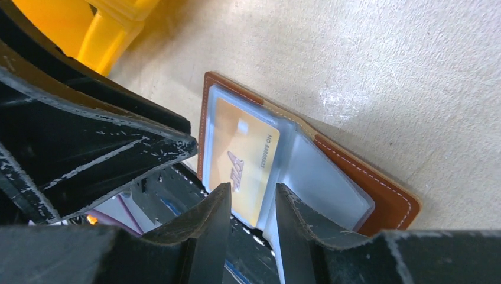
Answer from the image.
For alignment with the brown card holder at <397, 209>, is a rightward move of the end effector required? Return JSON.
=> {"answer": true}
